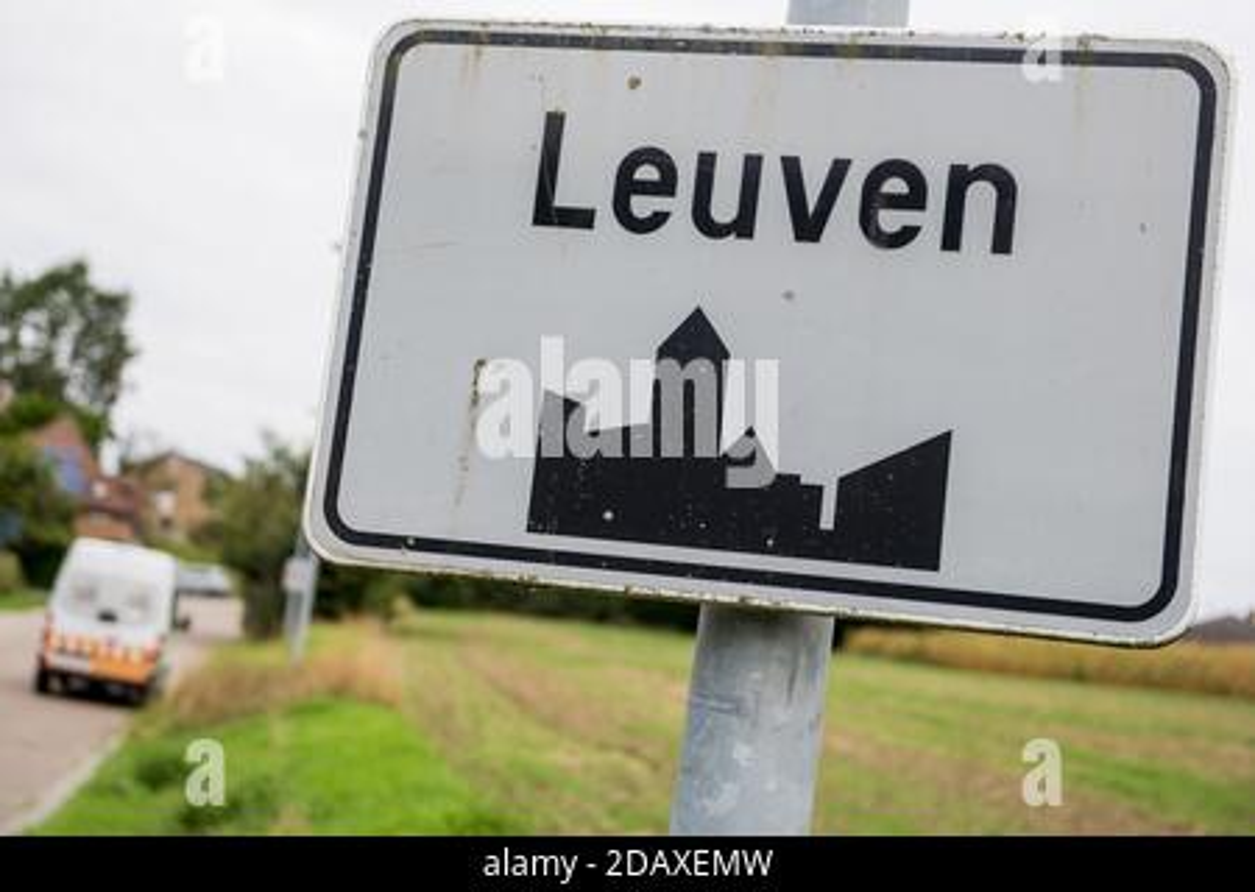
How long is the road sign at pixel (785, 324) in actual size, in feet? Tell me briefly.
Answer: Roughly 3.0 ft.
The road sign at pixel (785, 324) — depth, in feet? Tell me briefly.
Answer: About 6.9 ft from the camera.
